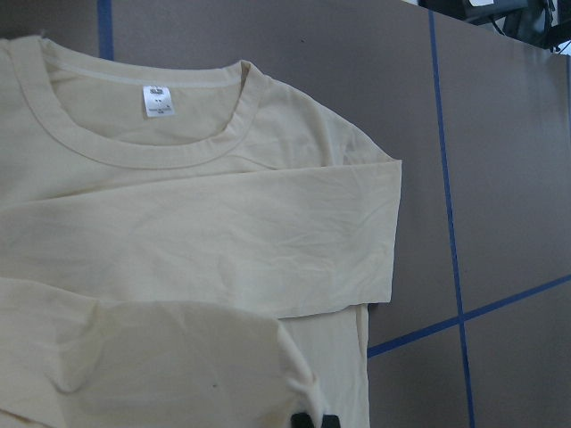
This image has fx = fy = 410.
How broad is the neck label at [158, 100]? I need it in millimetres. 20 mm
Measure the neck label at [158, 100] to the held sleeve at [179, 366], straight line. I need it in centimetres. 20.1 cm
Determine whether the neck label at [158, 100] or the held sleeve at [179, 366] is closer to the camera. the held sleeve
